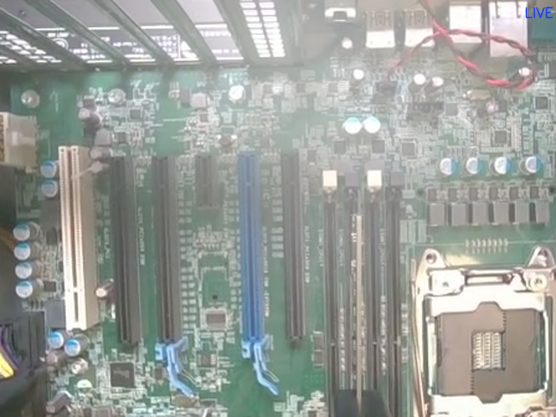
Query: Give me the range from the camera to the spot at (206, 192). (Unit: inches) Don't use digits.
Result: Ten inches.
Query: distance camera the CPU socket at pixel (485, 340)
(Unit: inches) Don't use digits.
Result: Nine inches.
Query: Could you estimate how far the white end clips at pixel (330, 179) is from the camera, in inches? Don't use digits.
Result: Nine inches.
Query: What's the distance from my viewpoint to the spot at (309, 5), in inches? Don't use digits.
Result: Nine inches.
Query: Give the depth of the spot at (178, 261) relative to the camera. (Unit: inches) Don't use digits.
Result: Ten inches.
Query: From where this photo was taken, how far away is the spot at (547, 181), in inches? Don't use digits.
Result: Nine inches.
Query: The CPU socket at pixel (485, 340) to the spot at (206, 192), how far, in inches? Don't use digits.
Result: Six inches.
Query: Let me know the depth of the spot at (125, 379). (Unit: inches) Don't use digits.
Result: Ten inches.
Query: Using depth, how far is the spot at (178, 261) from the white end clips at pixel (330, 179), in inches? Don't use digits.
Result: Three inches.
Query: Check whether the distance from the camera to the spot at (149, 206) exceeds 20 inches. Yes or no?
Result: No.
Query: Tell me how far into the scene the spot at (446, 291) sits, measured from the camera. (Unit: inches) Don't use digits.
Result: Nine inches.
